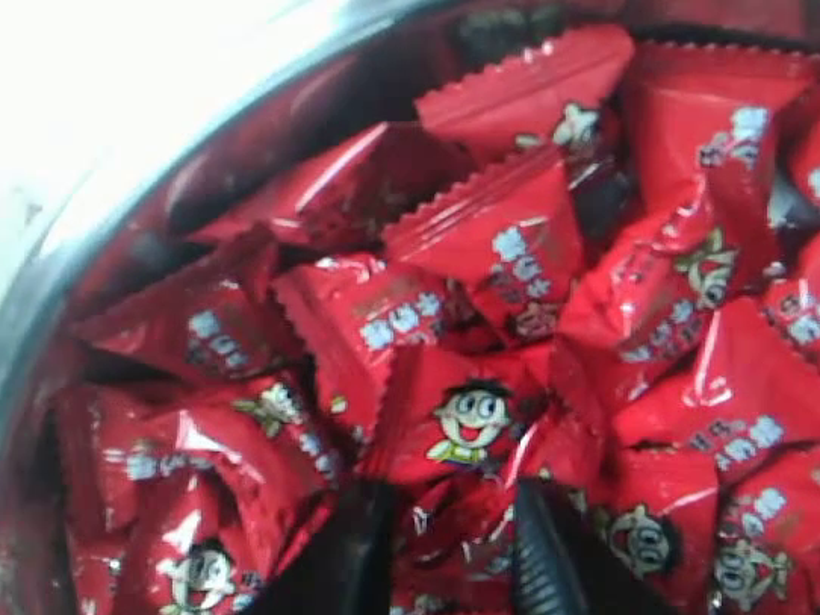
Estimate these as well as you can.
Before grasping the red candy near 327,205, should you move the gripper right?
no
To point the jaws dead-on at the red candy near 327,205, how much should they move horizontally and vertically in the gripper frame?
Left by 20 mm, then up by 50 mm.
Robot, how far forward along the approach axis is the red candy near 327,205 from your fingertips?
About 15 mm.
